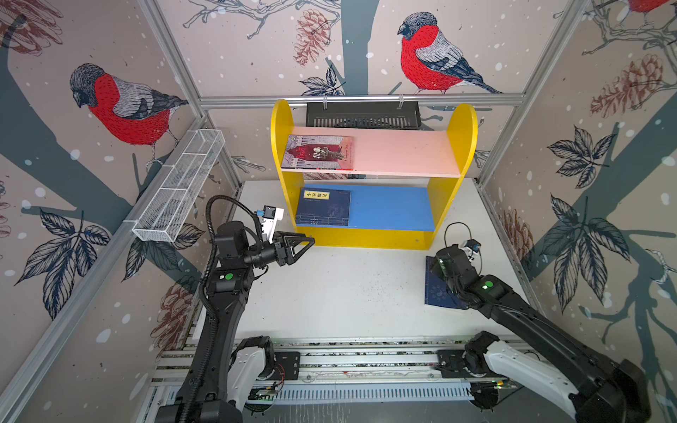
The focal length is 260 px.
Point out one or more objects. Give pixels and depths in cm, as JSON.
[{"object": "red illustrated book", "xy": [302, 151], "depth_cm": 73.3}, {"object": "black mesh tray", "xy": [339, 115], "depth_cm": 96.8}, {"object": "white wire mesh basket", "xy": [165, 216], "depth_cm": 71.3}, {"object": "yellow pink blue shelf", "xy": [401, 182], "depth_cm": 121.4}]
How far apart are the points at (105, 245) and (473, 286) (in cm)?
85.3
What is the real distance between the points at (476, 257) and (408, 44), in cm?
69.8
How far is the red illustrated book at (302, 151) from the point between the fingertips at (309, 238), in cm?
24.8
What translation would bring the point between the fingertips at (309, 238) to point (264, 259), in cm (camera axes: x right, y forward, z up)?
-9.8, -7.5, -4.0
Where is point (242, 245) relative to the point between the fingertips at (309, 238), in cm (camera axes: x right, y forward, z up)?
-13.6, -11.4, 0.0
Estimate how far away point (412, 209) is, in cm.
93.7
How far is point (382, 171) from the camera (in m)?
0.69
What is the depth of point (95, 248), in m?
0.58
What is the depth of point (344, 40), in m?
0.83
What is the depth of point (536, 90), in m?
0.90
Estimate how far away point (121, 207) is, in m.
0.66
